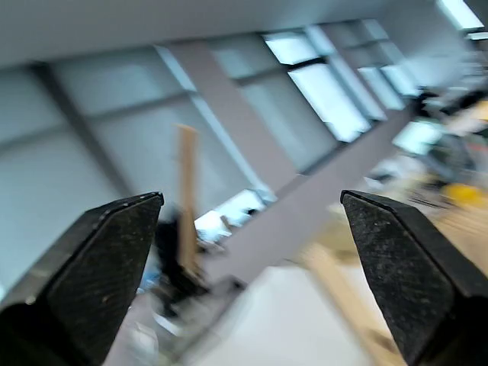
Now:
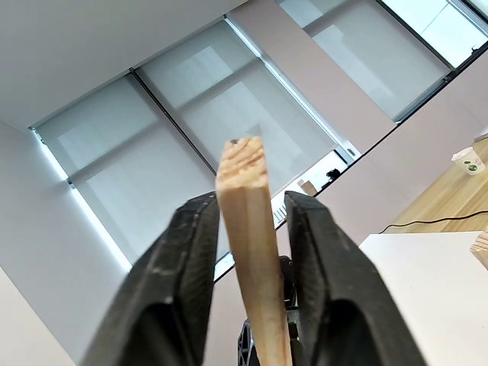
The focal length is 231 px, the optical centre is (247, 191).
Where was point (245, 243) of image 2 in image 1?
moved
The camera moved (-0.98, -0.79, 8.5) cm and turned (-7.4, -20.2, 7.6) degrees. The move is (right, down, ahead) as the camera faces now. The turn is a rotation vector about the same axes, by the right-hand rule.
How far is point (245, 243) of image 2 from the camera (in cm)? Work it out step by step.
Match in image 1: it moved, so can't triangulate
Estimated depth ≈ 8.4 cm
